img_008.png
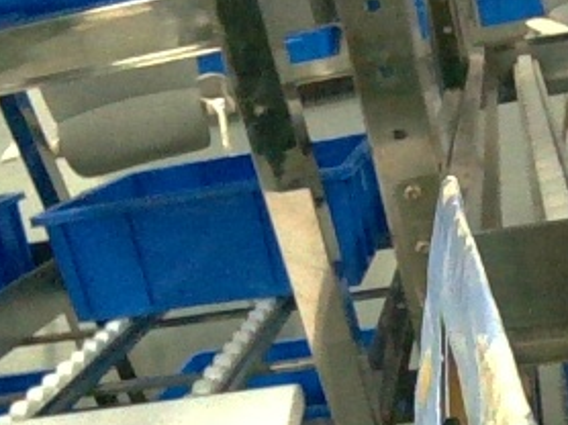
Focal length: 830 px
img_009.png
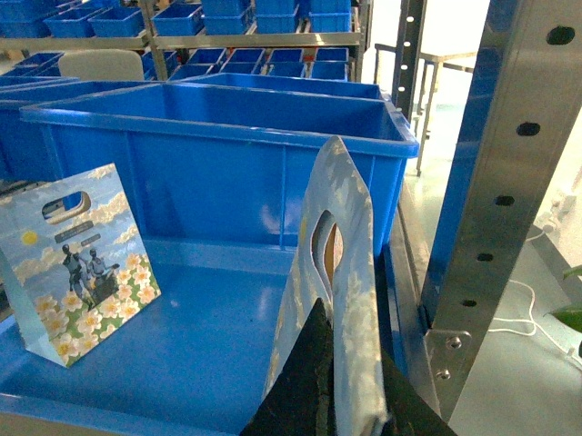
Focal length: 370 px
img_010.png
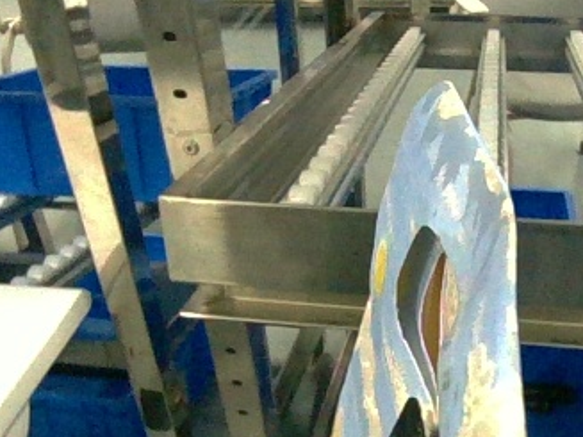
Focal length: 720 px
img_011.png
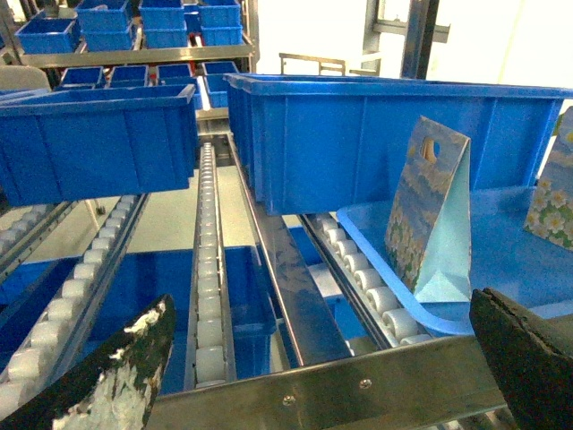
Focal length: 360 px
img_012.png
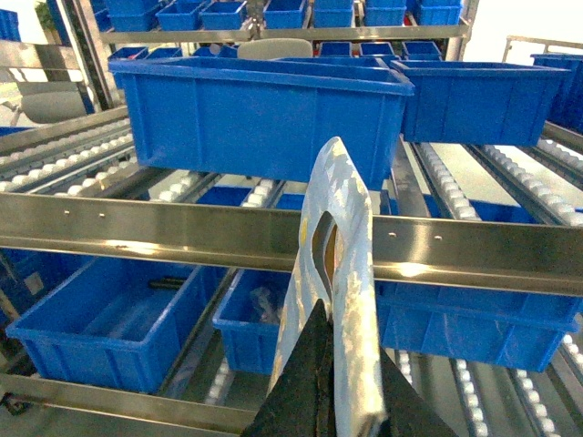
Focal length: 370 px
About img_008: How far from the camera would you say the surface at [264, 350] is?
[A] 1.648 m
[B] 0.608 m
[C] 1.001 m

C

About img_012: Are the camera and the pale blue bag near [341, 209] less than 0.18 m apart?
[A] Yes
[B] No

A

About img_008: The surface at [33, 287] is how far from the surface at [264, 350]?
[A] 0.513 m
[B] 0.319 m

A

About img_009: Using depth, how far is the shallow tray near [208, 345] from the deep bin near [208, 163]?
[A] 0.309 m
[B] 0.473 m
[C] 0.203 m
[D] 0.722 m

C

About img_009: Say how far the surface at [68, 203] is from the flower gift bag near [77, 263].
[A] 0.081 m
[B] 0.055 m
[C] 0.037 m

B

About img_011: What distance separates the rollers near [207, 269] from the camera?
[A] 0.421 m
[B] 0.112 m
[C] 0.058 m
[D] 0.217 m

A

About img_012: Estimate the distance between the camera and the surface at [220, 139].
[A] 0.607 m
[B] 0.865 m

A

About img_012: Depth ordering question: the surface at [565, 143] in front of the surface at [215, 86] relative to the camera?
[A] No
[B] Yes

A

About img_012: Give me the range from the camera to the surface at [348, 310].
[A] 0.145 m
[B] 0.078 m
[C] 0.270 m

B

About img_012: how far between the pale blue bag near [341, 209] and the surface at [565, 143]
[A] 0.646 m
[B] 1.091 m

B

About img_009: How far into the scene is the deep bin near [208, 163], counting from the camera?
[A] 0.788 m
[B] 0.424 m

B

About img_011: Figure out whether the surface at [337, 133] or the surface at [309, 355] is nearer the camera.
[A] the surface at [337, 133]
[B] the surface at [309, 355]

B

